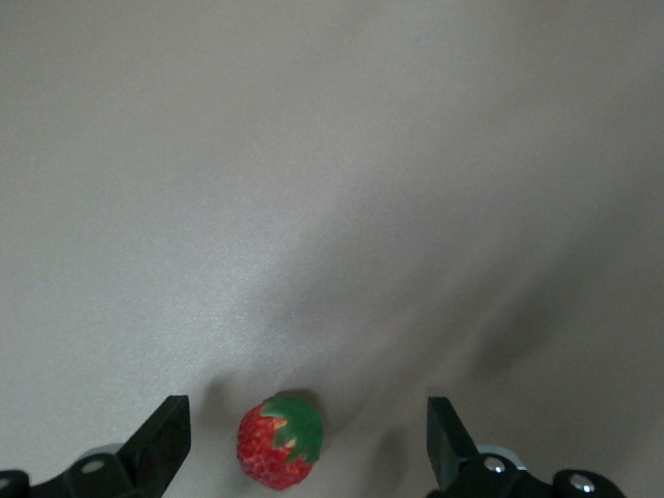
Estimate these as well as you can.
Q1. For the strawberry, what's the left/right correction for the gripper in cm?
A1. Left by 1.0 cm

